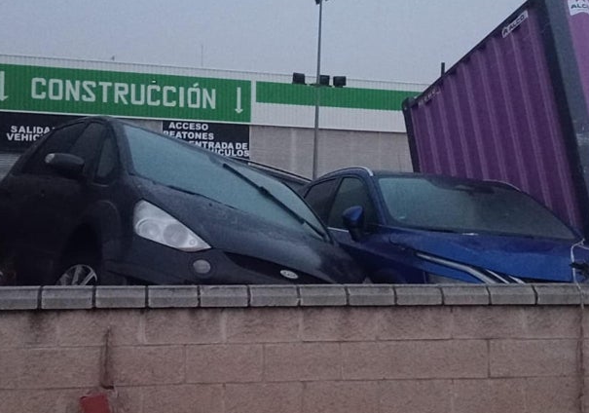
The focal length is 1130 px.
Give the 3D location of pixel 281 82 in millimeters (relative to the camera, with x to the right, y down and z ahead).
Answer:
(-491, -4742, 43037)

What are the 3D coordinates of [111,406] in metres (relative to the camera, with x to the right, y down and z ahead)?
(-0.88, 0.97, 5.39)

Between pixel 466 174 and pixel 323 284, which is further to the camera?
pixel 466 174

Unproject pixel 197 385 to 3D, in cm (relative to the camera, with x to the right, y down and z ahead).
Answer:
(-48, 88, 553)

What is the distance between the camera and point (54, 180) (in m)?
7.75

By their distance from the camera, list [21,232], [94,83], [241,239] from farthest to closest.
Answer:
[94,83], [21,232], [241,239]

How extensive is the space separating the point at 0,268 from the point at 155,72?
113 ft

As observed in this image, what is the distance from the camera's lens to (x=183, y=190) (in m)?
6.86

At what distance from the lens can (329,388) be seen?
225 inches

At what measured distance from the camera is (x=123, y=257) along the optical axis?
610 centimetres

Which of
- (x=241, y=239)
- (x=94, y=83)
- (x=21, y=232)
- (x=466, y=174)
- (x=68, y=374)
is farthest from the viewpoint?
(x=94, y=83)

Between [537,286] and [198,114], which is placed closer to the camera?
[537,286]

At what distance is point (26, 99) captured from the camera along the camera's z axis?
39.7 m

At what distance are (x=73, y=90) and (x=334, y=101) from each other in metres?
10.0

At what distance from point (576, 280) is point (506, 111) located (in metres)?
2.98

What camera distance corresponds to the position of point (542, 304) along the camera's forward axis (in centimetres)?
607

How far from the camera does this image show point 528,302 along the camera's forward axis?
19.8 ft

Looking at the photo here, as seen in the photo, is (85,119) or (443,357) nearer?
(443,357)

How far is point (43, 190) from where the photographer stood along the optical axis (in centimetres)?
786

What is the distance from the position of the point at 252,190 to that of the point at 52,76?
112 ft

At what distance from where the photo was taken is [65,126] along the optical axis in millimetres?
8683

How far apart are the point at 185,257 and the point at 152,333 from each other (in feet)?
2.33

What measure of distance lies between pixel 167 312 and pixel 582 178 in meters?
4.32
